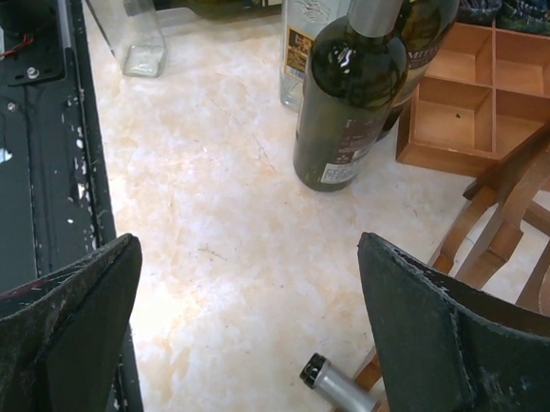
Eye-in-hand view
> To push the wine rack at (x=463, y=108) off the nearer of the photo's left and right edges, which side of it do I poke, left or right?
left
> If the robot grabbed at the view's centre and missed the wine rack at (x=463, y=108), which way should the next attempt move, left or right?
right
